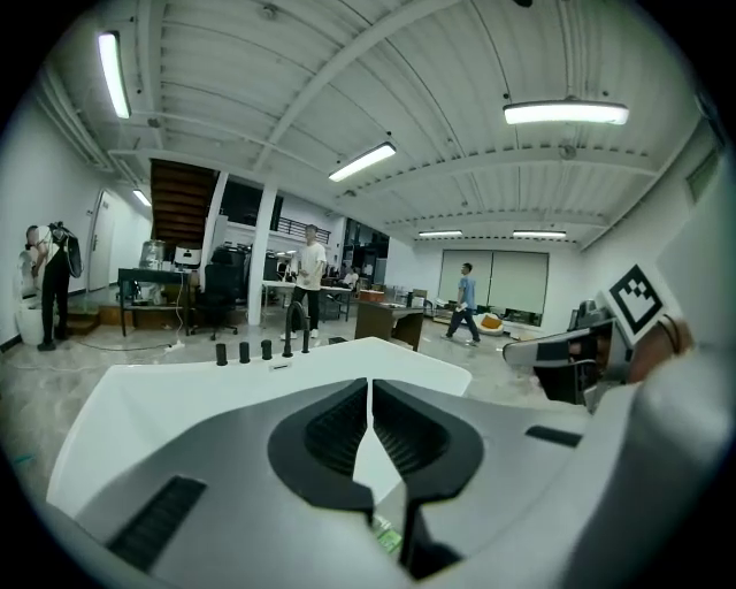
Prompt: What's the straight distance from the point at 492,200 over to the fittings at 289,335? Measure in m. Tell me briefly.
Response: Somewhere around 4.08m.

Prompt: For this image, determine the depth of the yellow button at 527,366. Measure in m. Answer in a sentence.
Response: I don't see any yellow button in this image.

